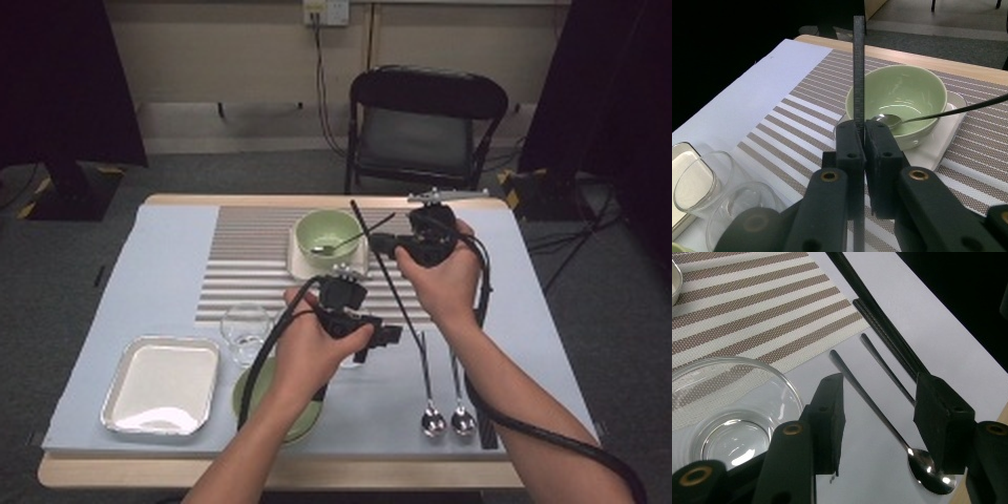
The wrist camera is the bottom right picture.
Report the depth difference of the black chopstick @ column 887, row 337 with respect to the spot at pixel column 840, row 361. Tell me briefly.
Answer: Around 4.0 centimetres, I think.
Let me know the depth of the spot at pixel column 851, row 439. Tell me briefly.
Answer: The camera is 21.8 centimetres from the spot at pixel column 851, row 439.
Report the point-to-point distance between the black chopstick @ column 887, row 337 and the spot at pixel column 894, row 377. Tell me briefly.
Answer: It comes to 5.6 centimetres.
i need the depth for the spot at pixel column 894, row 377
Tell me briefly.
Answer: That's 26.9 centimetres.
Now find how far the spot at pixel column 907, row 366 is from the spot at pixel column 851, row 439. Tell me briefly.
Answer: I get 12.3 centimetres.
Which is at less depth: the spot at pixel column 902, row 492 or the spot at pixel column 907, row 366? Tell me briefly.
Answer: The spot at pixel column 902, row 492, I think.
